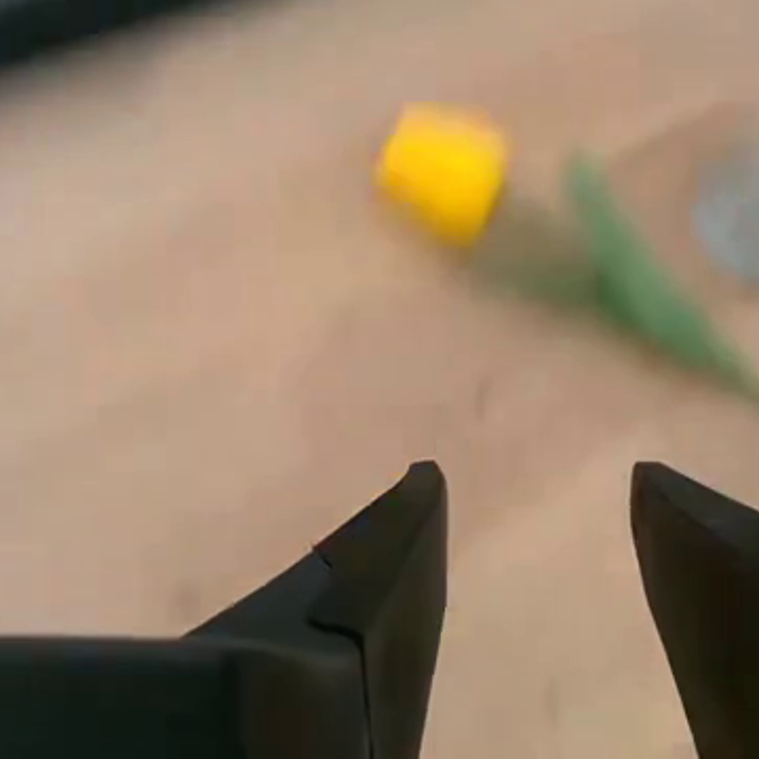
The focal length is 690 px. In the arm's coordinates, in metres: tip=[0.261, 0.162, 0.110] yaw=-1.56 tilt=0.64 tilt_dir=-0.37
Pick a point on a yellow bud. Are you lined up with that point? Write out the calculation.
Yellow bud: at (443, 171)
Going straight down, the gripper lands at: (408, 529)
Offset right in the picture ~ 0.004 m
Offset up in the picture ~ 0.114 m
Picture right, in the arm's axes = (cos(yaw), sin(yaw)) = (cos(-1.56), sin(-1.56)) = (0.011, -1.000)
Picture up, in the arm's axes = (-sin(yaw), cos(yaw)) = (1.000, 0.011)
Move = offset right * picture right + offset up * picture up = 0.004 * (0.011, -1.000) + 0.114 * (1.000, 0.011) = (0.114, -0.003) m
Target = tip + move = (0.261, 0.162) + (0.114, -0.003) = (0.375, 0.159) m
Length of the move = sqrt(0.114**2 + (-0.003)**2) = 0.114 m
Lined up (within 0.02 m)? 0.114 >= 0.02, so no
